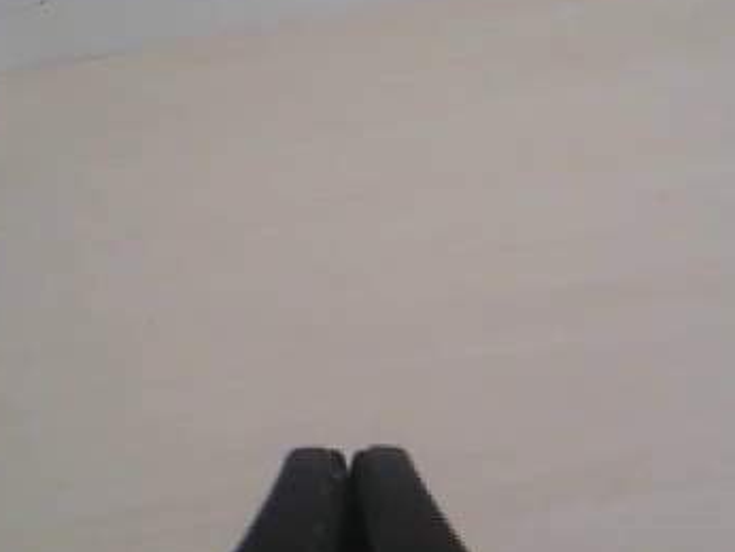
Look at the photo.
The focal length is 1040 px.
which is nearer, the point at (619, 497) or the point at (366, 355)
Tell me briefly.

That would be the point at (619, 497).

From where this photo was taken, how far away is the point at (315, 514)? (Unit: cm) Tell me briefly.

Around 9.8 centimetres.

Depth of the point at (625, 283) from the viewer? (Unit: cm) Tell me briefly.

The depth is 42.9 centimetres.

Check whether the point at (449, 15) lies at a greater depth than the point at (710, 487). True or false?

True.

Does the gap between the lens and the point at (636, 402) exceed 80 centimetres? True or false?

False.

